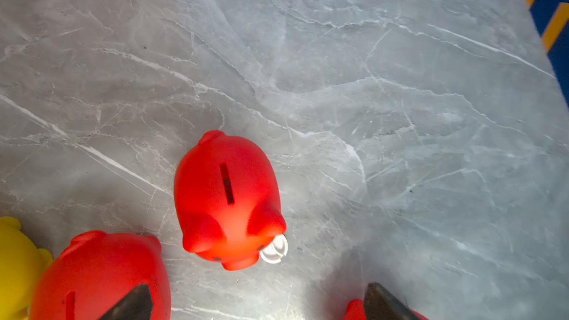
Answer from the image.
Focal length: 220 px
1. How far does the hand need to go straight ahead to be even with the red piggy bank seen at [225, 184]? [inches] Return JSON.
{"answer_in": 3.6}
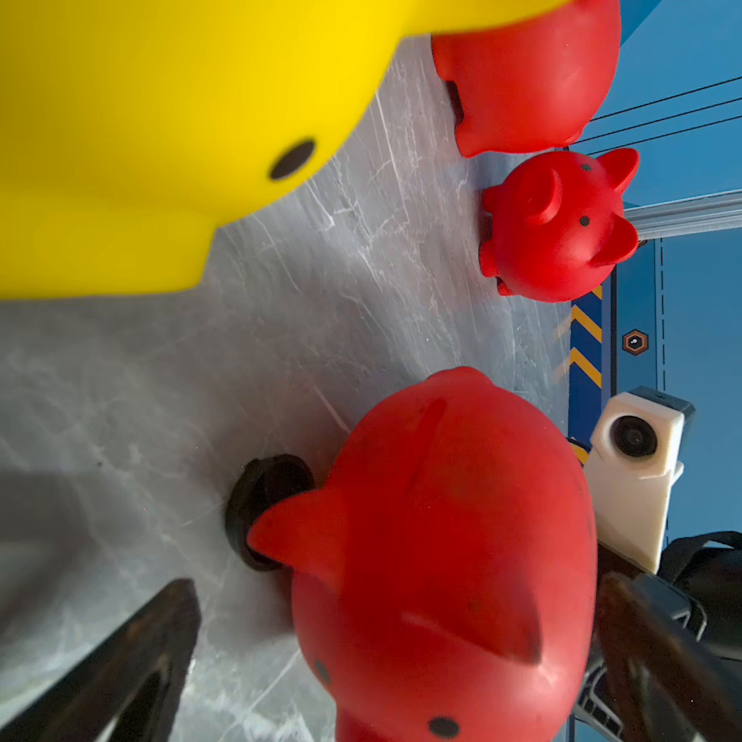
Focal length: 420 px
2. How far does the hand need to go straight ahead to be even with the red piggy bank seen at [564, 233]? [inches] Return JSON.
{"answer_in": 9.1}
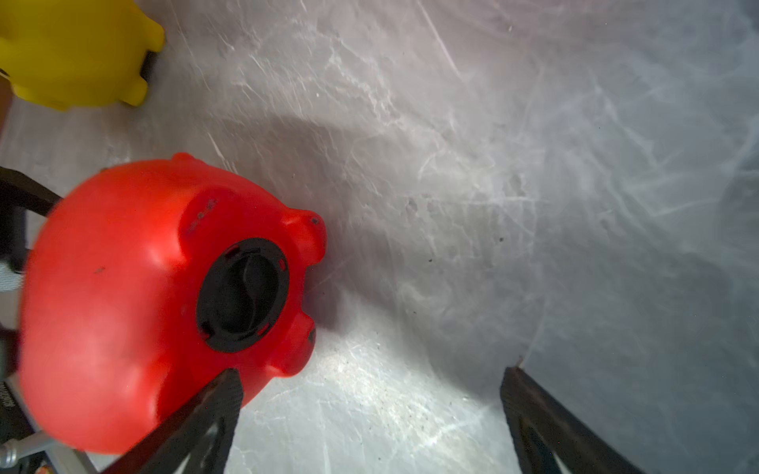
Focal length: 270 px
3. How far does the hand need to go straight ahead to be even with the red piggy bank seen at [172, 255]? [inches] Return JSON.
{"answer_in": 0.3}
